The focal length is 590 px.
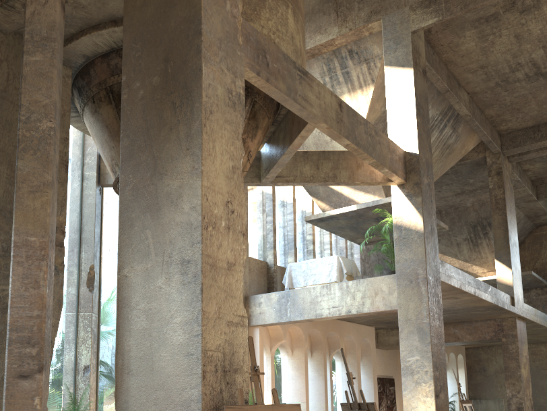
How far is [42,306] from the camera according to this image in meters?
5.22

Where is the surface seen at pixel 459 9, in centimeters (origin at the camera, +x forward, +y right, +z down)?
(1210, 352, -366)

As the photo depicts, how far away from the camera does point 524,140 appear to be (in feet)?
59.3

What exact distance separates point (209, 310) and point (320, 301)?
26.0ft

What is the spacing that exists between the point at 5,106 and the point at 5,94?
0.16 metres

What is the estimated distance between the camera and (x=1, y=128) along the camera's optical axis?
25.3 ft

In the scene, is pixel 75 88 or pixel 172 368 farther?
pixel 75 88

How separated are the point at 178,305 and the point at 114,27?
4509 millimetres

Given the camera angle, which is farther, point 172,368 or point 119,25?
point 119,25

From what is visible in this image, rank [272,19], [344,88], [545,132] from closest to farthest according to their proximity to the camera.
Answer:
[272,19] → [344,88] → [545,132]

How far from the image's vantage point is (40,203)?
5.53 metres

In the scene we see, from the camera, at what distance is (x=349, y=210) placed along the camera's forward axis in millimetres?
14787

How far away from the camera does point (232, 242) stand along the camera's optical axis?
5383mm

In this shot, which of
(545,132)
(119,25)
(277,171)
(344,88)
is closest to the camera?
(119,25)

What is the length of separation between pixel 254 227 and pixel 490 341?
1834cm

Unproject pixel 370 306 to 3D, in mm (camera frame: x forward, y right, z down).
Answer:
(11904, 1966, 2026)

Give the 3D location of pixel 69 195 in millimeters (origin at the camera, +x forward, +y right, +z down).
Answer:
(44815, -15345, -737)

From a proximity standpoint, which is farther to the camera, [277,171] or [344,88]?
[344,88]

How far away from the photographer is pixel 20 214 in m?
5.46

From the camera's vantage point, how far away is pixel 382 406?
1859 cm

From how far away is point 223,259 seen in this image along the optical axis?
5.23 metres

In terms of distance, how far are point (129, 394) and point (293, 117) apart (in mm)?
5986

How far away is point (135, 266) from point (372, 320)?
1242 centimetres
